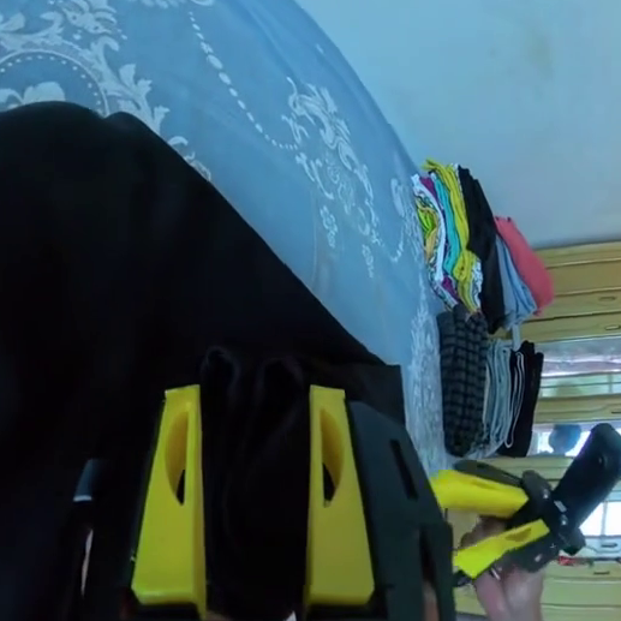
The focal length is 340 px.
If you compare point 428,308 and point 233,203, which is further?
point 428,308

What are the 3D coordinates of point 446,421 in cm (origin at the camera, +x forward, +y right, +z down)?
(110.6, 48.6, 35.9)

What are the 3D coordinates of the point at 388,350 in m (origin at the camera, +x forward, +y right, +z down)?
(0.719, 0.167, 0.079)

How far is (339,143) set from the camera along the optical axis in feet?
2.400

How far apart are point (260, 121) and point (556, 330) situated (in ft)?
6.900

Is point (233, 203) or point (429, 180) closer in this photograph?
point (233, 203)

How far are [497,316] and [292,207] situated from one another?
144.0 cm

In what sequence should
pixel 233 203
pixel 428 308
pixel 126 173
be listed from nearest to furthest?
pixel 126 173 → pixel 233 203 → pixel 428 308

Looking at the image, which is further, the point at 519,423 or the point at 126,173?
the point at 519,423

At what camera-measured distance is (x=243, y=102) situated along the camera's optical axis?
1.470 ft

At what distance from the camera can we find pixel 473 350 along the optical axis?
114.6cm

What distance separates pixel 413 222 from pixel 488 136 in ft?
2.103

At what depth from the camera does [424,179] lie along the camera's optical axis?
4.286ft

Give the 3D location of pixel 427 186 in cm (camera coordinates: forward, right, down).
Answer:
(129.3, 45.6, -49.5)

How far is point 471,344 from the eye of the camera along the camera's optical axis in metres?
1.152

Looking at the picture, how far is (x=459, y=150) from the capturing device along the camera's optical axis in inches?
55.98

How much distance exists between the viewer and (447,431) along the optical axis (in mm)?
1097

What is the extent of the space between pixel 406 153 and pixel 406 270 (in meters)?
0.730

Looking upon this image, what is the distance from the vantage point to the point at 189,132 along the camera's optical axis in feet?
1.119

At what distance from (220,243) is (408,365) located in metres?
0.658

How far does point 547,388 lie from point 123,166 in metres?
2.251

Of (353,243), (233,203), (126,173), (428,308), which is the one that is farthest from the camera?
(428,308)

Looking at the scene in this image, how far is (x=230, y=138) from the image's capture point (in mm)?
402
